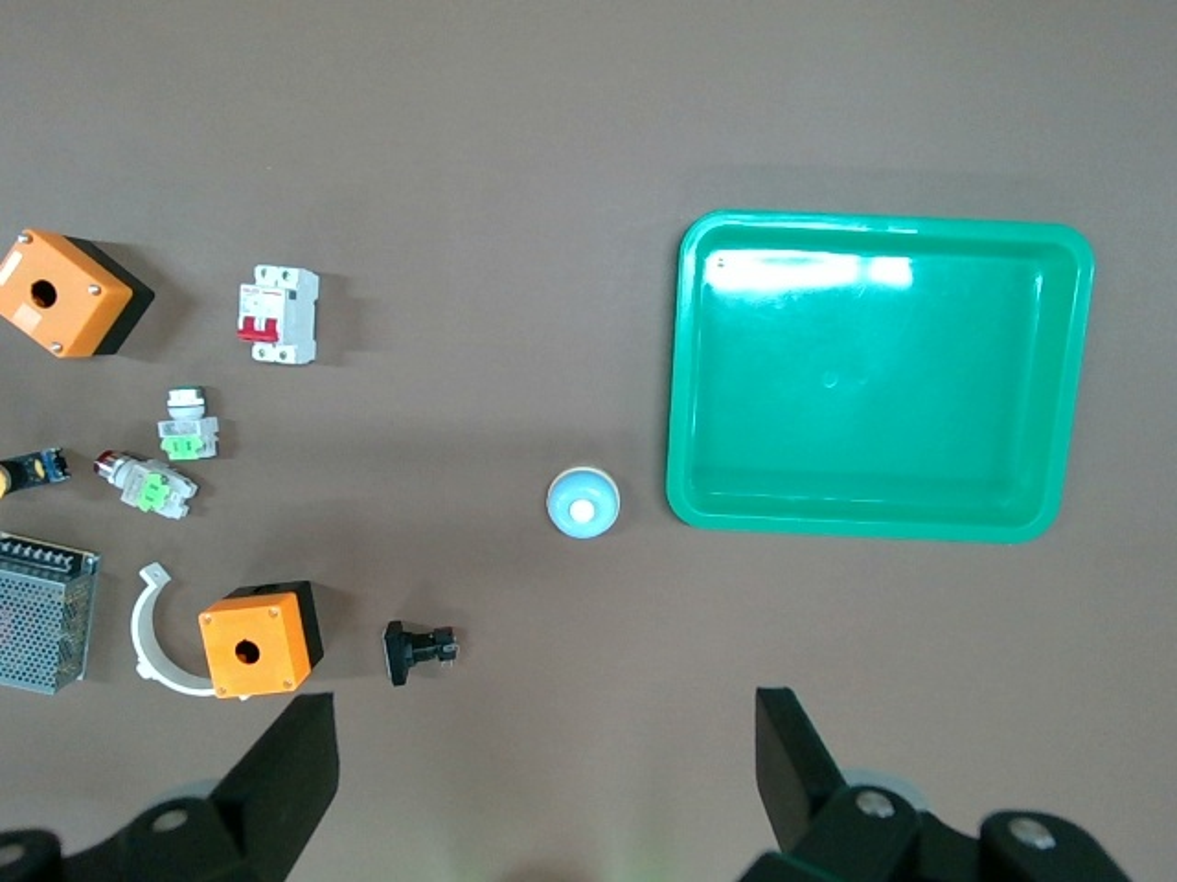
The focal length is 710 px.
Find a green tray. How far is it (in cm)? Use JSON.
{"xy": [876, 384], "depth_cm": 61.4}
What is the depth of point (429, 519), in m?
0.65
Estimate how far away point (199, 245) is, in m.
0.62
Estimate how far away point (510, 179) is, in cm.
60.0
